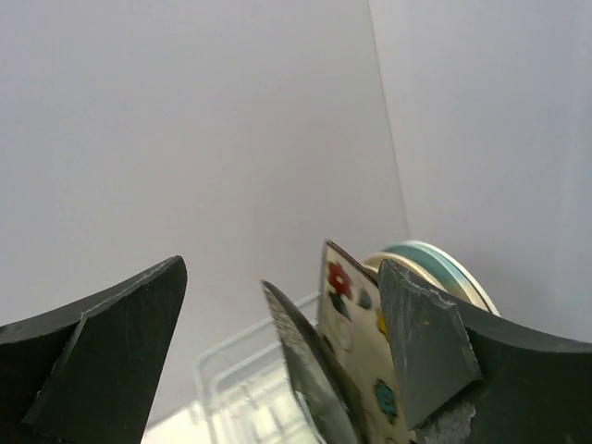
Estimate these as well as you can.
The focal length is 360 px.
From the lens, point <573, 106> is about 28.3 cm away.
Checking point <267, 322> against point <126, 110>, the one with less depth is point <126, 110>.
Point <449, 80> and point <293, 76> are 17.1 cm apart.
